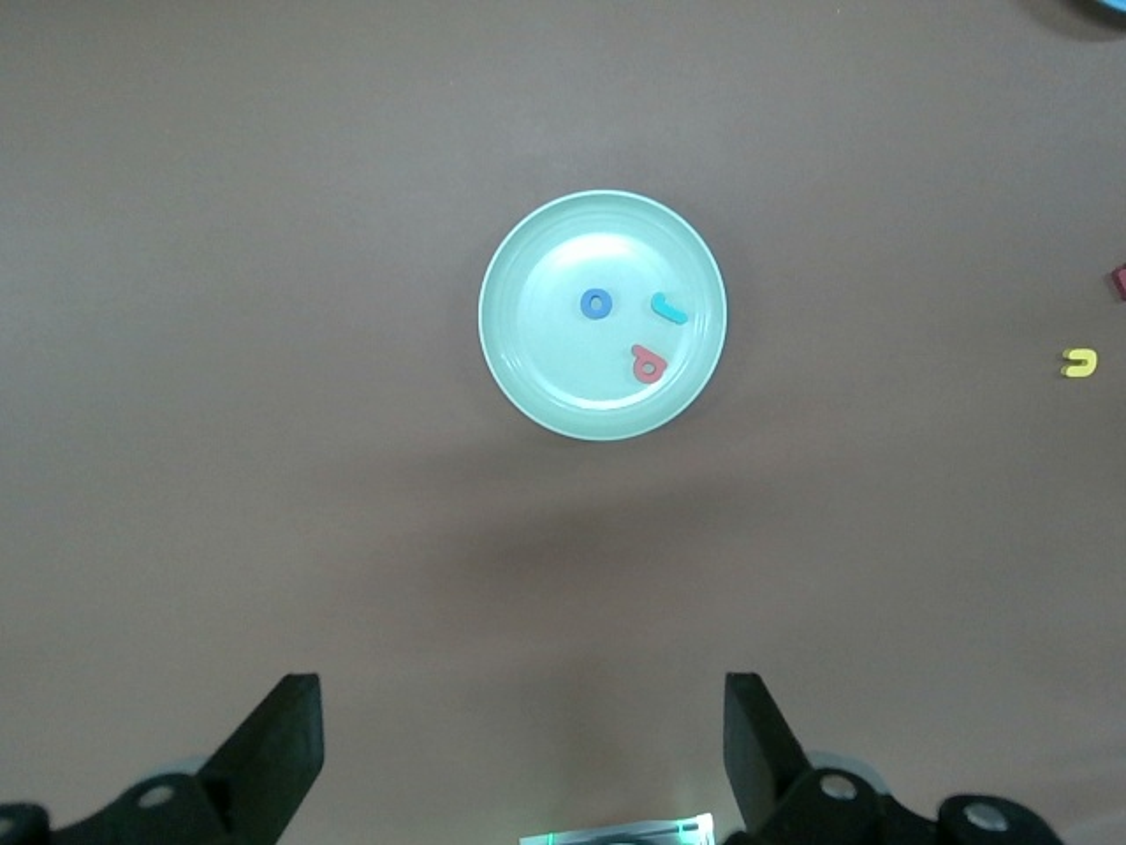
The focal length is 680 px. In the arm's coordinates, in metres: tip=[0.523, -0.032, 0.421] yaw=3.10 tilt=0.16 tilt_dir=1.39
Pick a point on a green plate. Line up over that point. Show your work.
Green plate: at (604, 303)
Where the gripper would land: (567, 379)
Offset right in the picture ≈ 0.031 m
Offset up in the picture ≈ 0.062 m
Picture right, in the arm's axes = (cos(yaw), sin(yaw)) = (cos(3.10), sin(3.10)) = (-0.999, 0.042)
Picture up, in the arm's axes = (-sin(yaw), cos(yaw)) = (-0.042, -0.999)
Move = offset right * picture right + offset up * picture up = 0.031 * (-0.999, 0.042) + 0.062 * (-0.042, -0.999) = (-0.034, -0.061) m
New position = tip + move = (0.523, -0.032) + (-0.034, -0.061) = (0.489, -0.093) m
Length of the move = sqrt((-0.034)^2 + (-0.061)^2) = 0.070 m
Lined up before the move (within 0.02 m)? 0.070 >= 0.02, so no
